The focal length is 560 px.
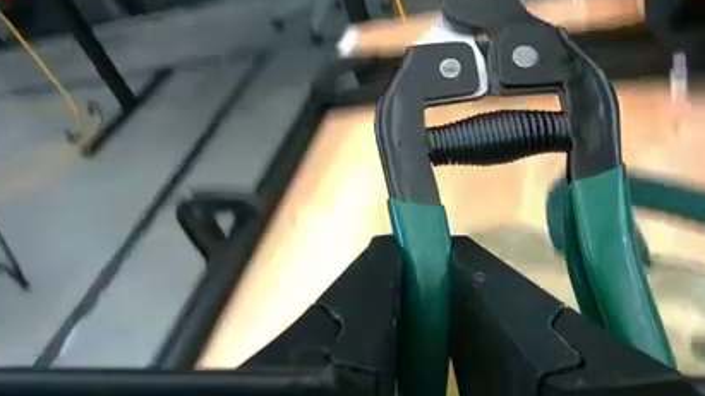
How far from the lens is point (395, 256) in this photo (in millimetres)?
95

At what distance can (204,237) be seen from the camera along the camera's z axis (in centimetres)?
46.6

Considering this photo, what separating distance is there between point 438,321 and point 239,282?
33.7 cm

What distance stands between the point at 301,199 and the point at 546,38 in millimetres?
369

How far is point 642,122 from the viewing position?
407 millimetres

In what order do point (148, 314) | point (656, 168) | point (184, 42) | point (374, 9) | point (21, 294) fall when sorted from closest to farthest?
point (656, 168), point (148, 314), point (21, 294), point (374, 9), point (184, 42)

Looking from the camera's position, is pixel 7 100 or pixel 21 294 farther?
pixel 7 100

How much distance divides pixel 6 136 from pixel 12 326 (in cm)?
168.2

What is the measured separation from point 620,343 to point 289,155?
453 mm

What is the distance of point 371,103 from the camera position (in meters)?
0.55

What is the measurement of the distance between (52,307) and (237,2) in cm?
239.7

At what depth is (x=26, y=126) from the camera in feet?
10.15

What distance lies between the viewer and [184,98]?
2.72 meters

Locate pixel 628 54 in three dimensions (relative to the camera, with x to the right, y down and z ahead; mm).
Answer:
(231, -120, 449)

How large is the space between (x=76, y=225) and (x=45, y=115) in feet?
4.28

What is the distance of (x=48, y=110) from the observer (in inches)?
124.62

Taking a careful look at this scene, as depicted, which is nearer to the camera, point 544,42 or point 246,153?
point 544,42

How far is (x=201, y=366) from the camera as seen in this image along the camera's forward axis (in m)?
0.37

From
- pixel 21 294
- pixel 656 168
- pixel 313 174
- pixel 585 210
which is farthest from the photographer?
pixel 21 294

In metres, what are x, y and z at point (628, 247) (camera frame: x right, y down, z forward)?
(0.052, 0.009, 0.104)

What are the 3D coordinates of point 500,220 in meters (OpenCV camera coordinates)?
(0.102, 0.015, 0.383)

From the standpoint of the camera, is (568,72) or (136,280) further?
(136,280)

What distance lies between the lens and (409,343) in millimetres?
98
